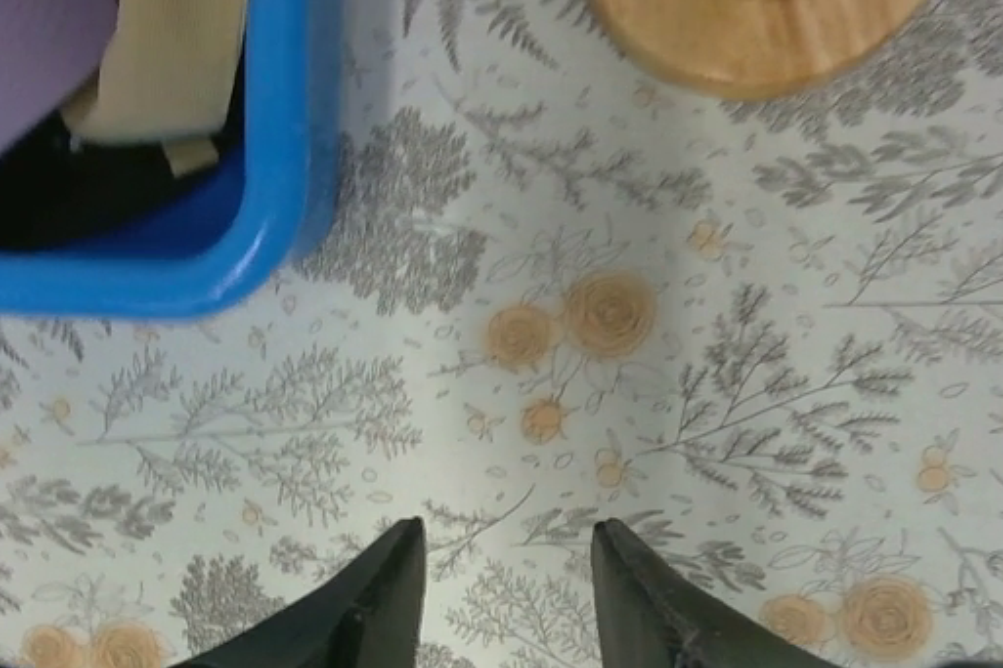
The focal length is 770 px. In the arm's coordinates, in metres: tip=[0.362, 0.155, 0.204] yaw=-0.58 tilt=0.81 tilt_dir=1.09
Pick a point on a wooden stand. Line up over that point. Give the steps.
Wooden stand: at (757, 16)
Where the gripper would land: (561, 445)
Offset right in the picture ≈ 0.079 m
Offset up in the picture ≈ 0.171 m
Picture right, in the arm's axes = (cos(yaw), sin(yaw)) = (cos(-0.58), sin(-0.58)) = (0.836, -0.548)
Picture up, in the arm's axes = (-sin(yaw), cos(yaw)) = (0.548, 0.836)
Move = offset right × picture right + offset up × picture up = 0.079 × (0.836, -0.548) + 0.171 × (0.548, 0.836) = (0.160, 0.100) m
Goal = tip + move = (0.362, 0.155) + (0.160, 0.100) = (0.522, 0.255) m
Length of the move = √(0.160² + 0.100²) = 0.189 m
Lined up before the move (within 0.02 m)? 0.189 ≥ 0.02, so no
